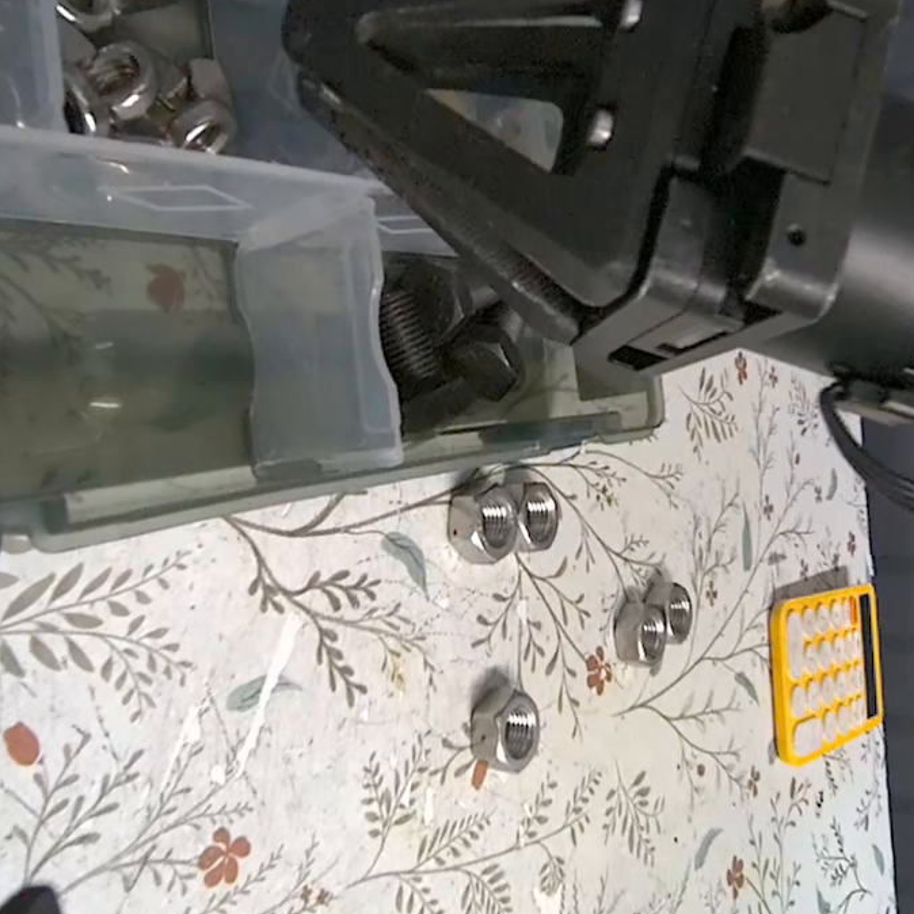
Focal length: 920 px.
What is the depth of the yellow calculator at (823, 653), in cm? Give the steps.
Physical span ≈ 8.9 cm
Edge pixels: (819, 592), (831, 749)
Span in the image = √((831 - 819)² + (749 - 592)²) = 157 px
Distance = focal length · physical span / span in the image = 920 · 8.9 / 157 = 52.2 cm
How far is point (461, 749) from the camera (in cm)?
31.0
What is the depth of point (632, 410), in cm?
34.4
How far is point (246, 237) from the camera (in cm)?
23.6
